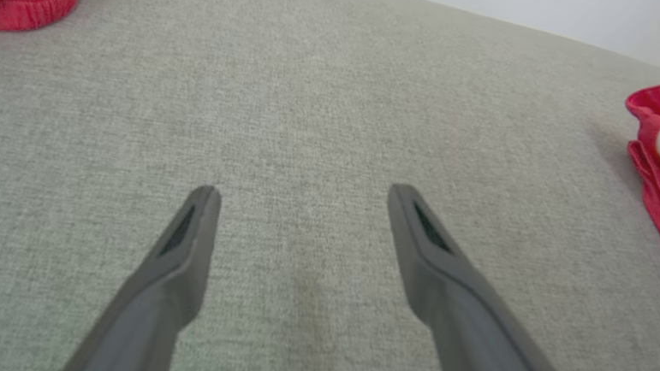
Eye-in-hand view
[request] What is the true 3D distance from the point at (467,77) to the point at (639,344)?
[reply] My estimate is 0.160m.
[request] Depth-wise, the point at (556,138) or the point at (322,290): which comes first?
[reply] Looks like the point at (322,290).
[request] I'm wondering how far the point at (485,28) is from the point at (556,138).
[reply] Just about 0.148m.
[request] what is distance between the point at (322,290) and the point at (444,244)
[reply] Approximately 0.069m.
[request] How far does the camera sit from the point at (444,244)?
[reply] I'd say 0.086m.
[request] Which is at a greater distance from the camera, the point at (467,77) or the point at (639,344)?
[reply] The point at (467,77) is the farther one.
